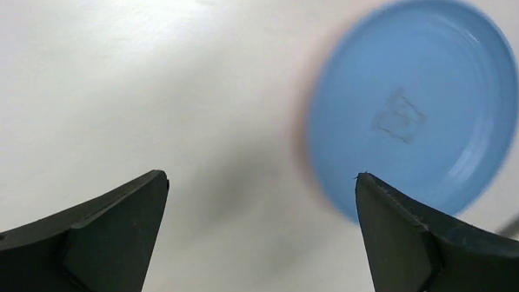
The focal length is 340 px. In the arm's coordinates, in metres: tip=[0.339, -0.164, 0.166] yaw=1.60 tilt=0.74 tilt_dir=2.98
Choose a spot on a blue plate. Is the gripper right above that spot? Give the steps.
Blue plate: at (414, 107)
Going straight down, the gripper lands at: (238, 134)
Error right in the image ≈ 0.158 m
Error up in the image ≈ 0.021 m
Image right, in the arm's axes = (cos(yaw), sin(yaw)) = (cos(1.60), sin(1.60)) = (-0.029, 1.000)
Image up, in the arm's axes = (-sin(yaw), cos(yaw)) = (-1.000, -0.029)
Move = error right · image right + error up · image up = 0.158 · (-0.029, 1.000) + 0.021 · (-1.000, -0.029) = (-0.026, 0.157) m
New position = tip + move = (0.339, -0.164) + (-0.026, 0.157) = (0.313, -0.007) m
Length of the move = √((-0.026)² + 0.157²) = 0.159 m
Lined up (within 0.02 m)? 0.159 ≥ 0.02, so no
